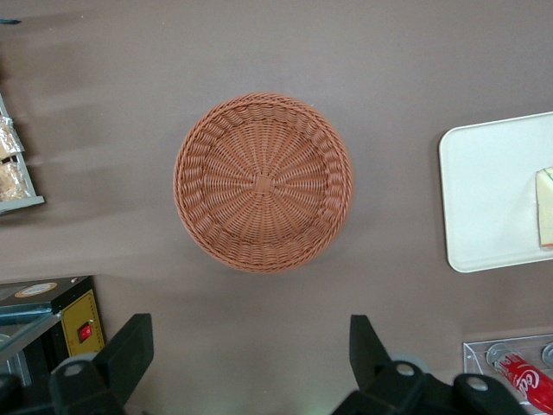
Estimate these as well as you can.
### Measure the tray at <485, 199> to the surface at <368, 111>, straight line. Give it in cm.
26.4

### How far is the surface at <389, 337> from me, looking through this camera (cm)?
65.1

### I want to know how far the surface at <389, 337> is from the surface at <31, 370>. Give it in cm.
61.5

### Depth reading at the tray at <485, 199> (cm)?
60.0

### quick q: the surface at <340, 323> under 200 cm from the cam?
yes

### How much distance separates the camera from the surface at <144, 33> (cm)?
55.8

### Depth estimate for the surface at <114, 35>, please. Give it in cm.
55.9

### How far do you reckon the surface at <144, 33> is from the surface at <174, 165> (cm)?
22.3

